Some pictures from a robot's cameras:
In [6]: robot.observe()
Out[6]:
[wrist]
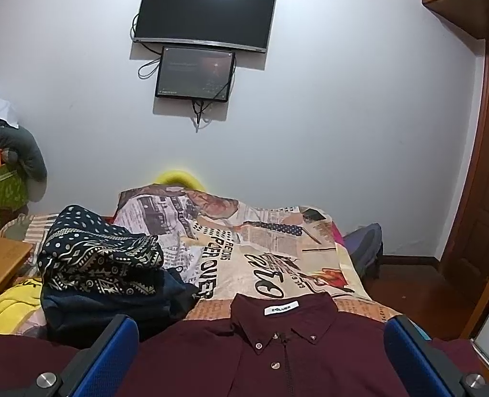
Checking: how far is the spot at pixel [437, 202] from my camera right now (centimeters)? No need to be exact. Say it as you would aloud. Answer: One hundred ninety-five centimetres
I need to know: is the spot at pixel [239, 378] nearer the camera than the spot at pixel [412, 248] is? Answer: Yes
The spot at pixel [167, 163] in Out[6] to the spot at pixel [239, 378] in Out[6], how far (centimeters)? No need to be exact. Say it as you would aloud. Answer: One hundred forty-two centimetres
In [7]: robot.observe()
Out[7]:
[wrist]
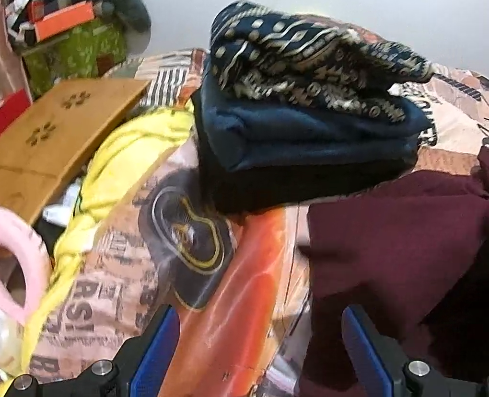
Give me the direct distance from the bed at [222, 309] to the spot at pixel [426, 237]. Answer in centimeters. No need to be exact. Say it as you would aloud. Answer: Twenty centimetres
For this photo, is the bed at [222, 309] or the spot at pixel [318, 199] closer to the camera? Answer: The bed at [222, 309]
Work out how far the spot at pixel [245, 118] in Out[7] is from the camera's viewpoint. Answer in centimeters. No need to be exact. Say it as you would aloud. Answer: Twenty-five centimetres
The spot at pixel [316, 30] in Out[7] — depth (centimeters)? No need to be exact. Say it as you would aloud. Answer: Twenty-one centimetres
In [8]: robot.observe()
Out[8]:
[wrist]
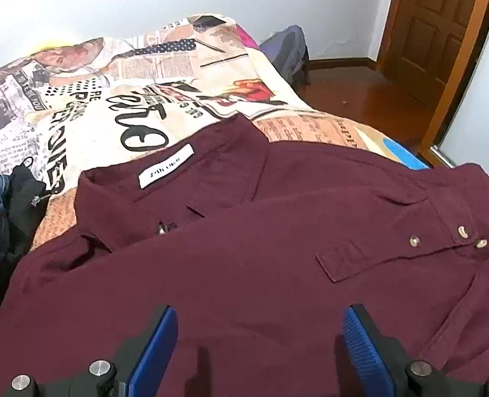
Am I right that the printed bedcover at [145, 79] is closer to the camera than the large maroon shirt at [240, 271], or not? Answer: No
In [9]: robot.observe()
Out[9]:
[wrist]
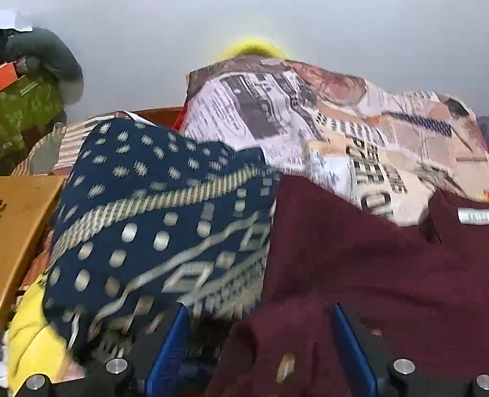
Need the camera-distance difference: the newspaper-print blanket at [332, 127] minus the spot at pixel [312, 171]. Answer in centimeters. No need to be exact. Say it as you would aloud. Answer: Nine centimetres
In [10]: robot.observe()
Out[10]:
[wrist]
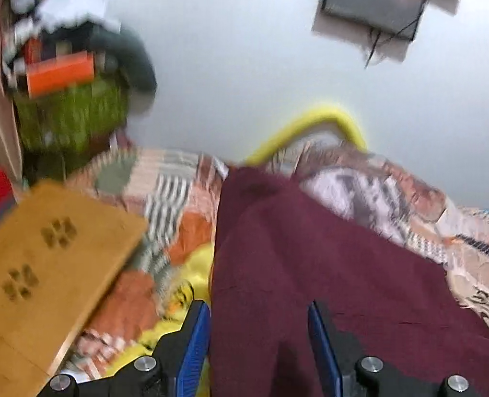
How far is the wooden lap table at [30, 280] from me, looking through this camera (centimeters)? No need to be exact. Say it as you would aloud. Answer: Thirty-eight centimetres
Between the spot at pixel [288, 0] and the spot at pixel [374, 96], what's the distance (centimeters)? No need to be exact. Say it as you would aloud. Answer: Fifty-four centimetres
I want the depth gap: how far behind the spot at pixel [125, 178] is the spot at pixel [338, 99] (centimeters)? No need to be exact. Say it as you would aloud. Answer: Forty-two centimetres
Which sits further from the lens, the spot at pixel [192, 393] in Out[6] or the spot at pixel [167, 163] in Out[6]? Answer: The spot at pixel [167, 163] in Out[6]
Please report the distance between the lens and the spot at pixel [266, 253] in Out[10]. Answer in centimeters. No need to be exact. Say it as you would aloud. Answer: Nineteen centimetres
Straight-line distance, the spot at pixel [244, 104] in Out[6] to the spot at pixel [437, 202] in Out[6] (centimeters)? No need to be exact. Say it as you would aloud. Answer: One hundred sixty-three centimetres
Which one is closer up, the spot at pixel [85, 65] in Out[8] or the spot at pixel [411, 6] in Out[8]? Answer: The spot at pixel [85, 65] in Out[8]
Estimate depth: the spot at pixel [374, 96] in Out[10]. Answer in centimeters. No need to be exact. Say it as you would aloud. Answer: One hundred fourteen centimetres
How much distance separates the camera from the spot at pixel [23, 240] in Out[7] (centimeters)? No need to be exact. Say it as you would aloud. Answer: Thirty-one centimetres
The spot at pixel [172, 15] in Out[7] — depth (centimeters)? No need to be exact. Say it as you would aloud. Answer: One hundred thirty centimetres
